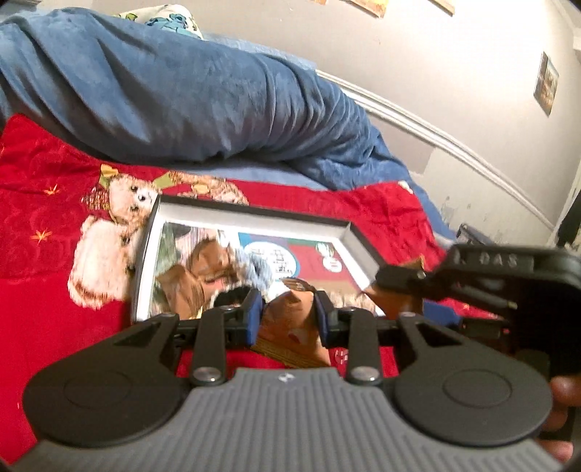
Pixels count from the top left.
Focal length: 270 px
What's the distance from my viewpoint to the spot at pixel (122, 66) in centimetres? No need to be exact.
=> 36 cm
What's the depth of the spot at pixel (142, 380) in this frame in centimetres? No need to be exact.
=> 5 cm
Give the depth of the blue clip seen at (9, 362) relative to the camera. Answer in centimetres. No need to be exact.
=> no blue clip in view
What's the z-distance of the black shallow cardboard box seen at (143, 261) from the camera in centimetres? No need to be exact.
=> 25 cm
